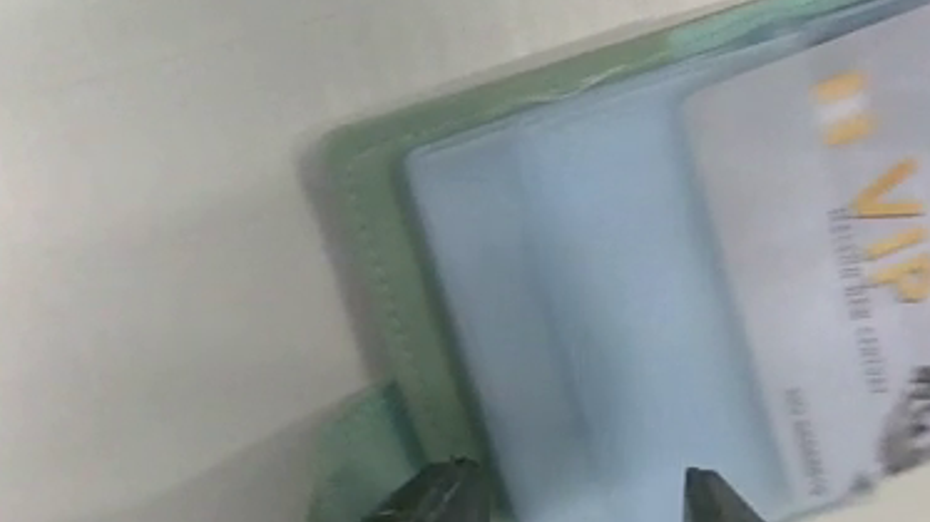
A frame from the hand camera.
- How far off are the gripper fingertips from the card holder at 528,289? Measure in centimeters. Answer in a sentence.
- I'd put it at 3.4cm.
